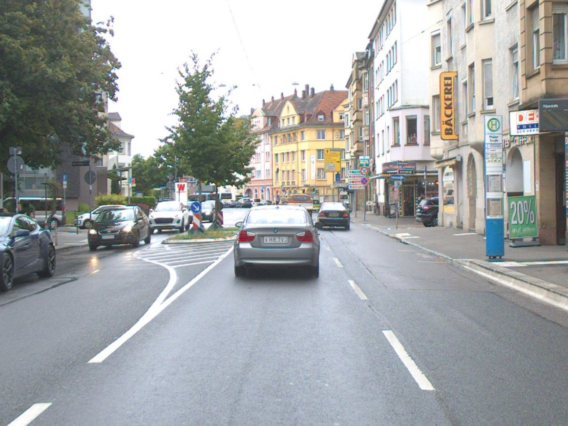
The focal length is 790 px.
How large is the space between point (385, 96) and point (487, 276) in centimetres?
4895

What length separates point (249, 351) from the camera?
8116mm

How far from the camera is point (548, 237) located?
2450 centimetres

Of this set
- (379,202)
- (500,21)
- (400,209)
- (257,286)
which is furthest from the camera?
(379,202)

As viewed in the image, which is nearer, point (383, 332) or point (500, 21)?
point (383, 332)

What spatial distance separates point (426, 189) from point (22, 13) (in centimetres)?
3123

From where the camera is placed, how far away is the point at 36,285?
16020 mm

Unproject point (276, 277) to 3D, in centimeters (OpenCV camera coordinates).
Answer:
(-15, 123, 1596)

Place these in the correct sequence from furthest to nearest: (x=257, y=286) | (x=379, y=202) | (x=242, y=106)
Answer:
(x=379, y=202) > (x=242, y=106) > (x=257, y=286)

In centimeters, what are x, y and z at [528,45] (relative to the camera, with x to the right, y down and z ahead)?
(729, -477, 2319)

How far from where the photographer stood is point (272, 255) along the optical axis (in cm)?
1499

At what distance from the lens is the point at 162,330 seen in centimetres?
958

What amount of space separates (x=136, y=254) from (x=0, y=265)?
964 centimetres

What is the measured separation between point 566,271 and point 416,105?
4126cm

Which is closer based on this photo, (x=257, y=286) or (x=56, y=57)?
(x=257, y=286)

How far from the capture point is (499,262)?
710 inches

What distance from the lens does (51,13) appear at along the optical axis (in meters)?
31.1

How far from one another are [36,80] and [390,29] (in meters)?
39.0

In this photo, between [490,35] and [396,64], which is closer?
[490,35]

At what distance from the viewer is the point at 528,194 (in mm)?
25807

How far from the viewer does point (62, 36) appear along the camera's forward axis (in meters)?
32.2

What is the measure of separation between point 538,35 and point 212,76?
13169 millimetres

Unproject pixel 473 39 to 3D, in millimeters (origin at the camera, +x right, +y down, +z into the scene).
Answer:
(7446, -6506, 30677)
